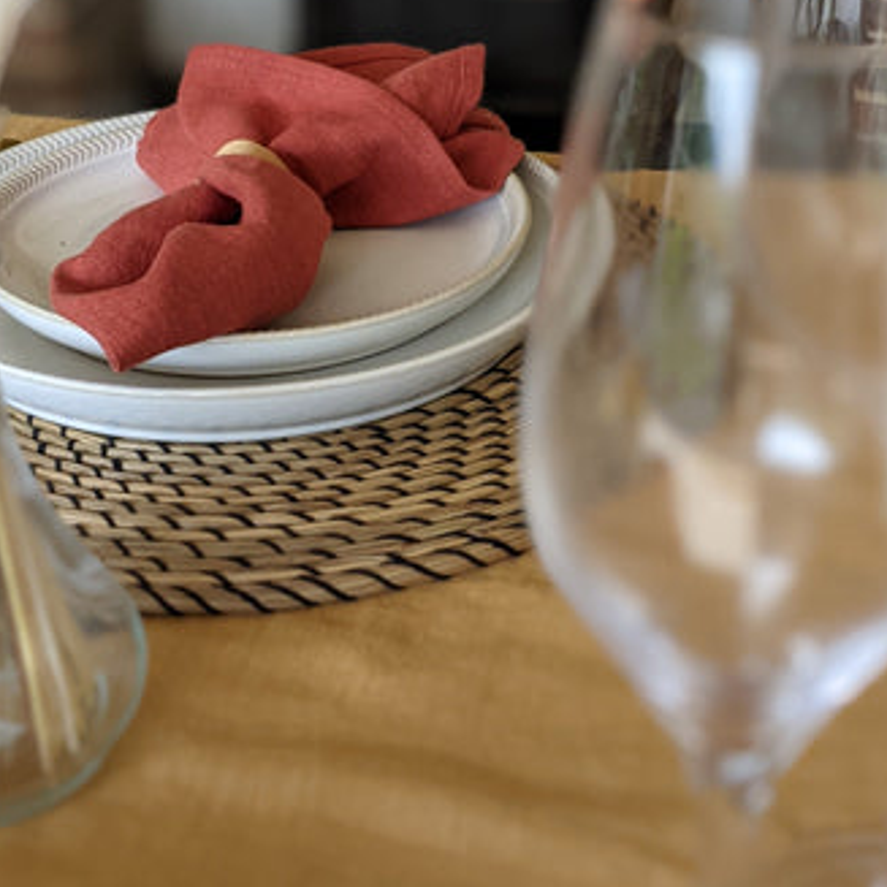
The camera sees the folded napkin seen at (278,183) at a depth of 114 centimetres.
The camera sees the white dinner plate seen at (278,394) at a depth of 109 centimetres.
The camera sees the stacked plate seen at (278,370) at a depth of 112 centimetres.
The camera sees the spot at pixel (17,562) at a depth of 95 centimetres.
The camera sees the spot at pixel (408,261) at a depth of 120 centimetres.
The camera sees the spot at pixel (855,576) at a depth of 82 centimetres.
